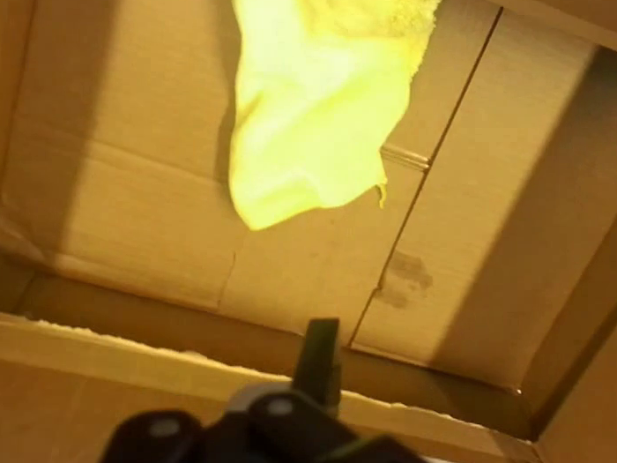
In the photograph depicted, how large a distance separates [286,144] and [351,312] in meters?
0.167

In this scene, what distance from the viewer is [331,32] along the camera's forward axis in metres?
0.392

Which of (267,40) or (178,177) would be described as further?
(178,177)

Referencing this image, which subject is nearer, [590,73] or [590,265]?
[590,73]

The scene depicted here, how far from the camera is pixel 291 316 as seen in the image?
531 mm

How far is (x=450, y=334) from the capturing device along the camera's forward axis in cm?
54.7

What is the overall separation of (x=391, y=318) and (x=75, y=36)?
0.307 meters

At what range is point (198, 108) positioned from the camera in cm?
44.6

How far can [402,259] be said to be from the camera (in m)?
0.510

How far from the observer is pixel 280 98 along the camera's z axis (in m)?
0.416

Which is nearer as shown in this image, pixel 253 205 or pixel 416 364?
pixel 253 205

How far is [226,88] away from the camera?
43.9cm

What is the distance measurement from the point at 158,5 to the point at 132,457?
360mm

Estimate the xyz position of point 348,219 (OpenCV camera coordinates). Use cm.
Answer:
(3.1, -0.9, 49.1)

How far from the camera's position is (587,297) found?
1.685ft

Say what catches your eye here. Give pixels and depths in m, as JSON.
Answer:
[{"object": "yellow cloth", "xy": [316, 110], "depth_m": 0.422}]

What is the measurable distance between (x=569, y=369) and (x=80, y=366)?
371mm

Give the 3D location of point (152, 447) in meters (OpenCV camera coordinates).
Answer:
(-0.024, 0.034, 0.104)
